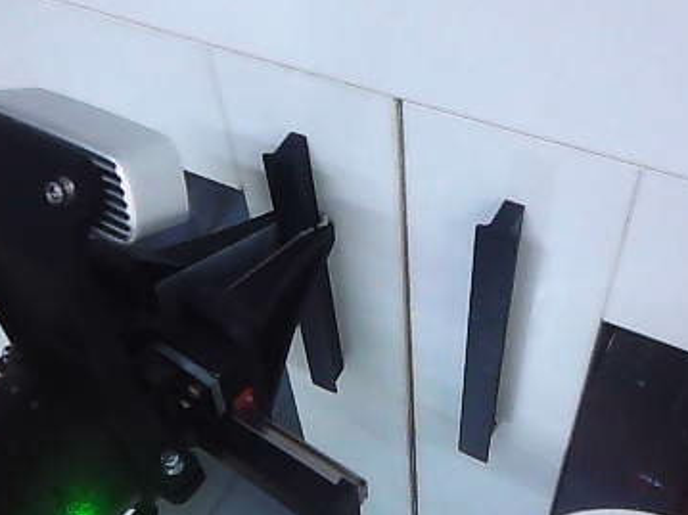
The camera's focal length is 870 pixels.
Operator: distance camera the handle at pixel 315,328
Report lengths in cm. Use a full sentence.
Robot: The handle at pixel 315,328 sits 37.0 cm from the camera.
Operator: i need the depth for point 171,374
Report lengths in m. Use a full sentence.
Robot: The camera is separated from point 171,374 by 0.249 m.
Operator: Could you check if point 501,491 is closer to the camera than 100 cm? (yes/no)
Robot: yes
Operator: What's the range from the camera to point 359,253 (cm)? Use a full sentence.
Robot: Point 359,253 is at a depth of 32.8 cm.
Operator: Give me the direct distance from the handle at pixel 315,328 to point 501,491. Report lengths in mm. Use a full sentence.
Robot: The distance from the handle at pixel 315,328 to point 501,491 is 123 mm.
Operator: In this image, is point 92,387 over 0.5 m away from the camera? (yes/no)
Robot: no
